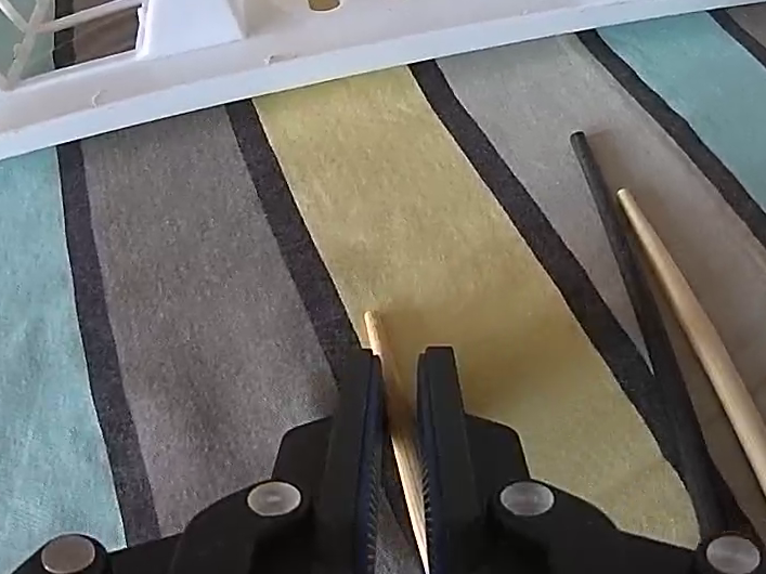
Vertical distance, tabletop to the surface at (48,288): 0 millimetres.
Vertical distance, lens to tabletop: 125 millimetres.
